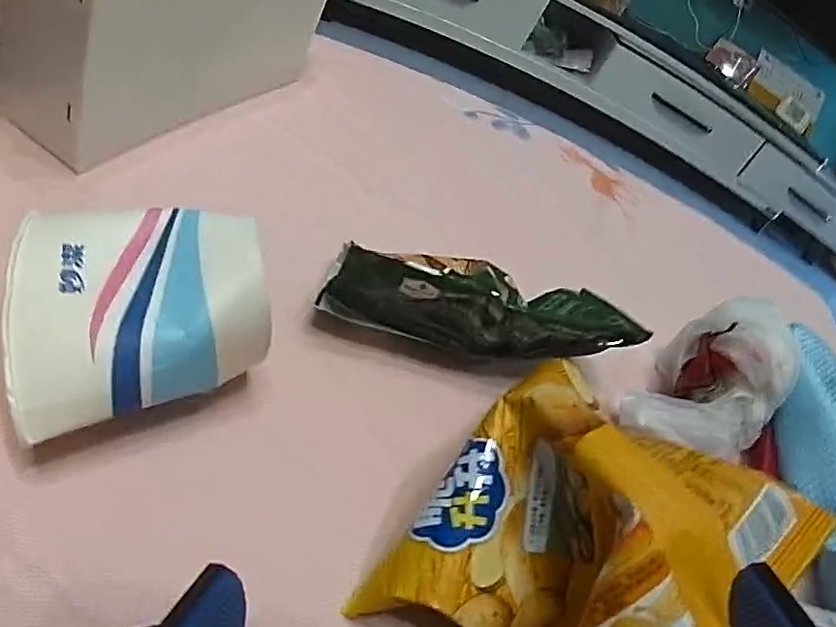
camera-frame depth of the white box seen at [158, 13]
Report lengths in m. 0.192 m
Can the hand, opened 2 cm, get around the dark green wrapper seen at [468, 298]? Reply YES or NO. NO
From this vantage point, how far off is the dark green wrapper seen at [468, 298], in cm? 22.3 cm
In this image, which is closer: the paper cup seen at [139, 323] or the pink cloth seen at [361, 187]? The paper cup
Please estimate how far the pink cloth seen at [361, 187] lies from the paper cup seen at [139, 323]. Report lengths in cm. 18.0 cm
